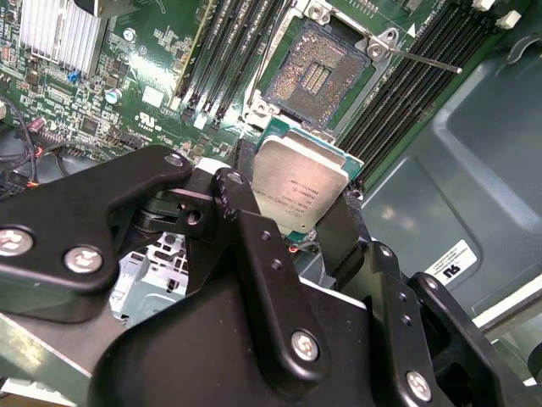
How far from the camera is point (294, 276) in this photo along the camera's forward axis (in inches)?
3.08

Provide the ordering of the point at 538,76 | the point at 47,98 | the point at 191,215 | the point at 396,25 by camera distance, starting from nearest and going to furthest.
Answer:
the point at 191,215, the point at 538,76, the point at 396,25, the point at 47,98

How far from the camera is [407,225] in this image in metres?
0.23

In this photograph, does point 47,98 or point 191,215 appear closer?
point 191,215

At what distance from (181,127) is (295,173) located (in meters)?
0.14

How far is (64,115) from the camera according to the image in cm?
24.9

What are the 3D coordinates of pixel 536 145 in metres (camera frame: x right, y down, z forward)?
(0.135, -0.029, 0.168)

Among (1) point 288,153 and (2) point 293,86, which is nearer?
(1) point 288,153

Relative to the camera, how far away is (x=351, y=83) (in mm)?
231

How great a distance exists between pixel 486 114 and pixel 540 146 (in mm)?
49

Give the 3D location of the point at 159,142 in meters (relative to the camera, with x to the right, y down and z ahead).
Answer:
(-0.086, -0.046, 0.261)

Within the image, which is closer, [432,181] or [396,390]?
[396,390]

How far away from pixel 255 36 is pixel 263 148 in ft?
0.38

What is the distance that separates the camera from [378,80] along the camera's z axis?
0.754 ft

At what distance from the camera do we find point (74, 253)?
6.1 centimetres

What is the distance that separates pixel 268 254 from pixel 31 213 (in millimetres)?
50

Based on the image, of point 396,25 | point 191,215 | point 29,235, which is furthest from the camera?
point 396,25

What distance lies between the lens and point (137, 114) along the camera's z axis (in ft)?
0.81

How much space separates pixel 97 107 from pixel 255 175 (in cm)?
16.7

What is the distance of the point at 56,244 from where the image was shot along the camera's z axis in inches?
2.38

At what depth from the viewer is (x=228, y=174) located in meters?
0.11

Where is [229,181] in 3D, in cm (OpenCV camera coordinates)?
(-1.3, -0.7, 10.9)
